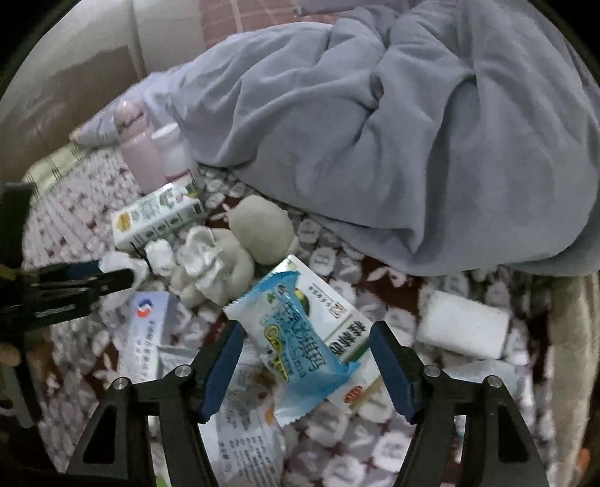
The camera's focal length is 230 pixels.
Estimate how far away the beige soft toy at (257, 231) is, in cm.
18.4
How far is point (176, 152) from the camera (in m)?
0.239
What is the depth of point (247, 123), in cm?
16.8
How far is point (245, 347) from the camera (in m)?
0.144
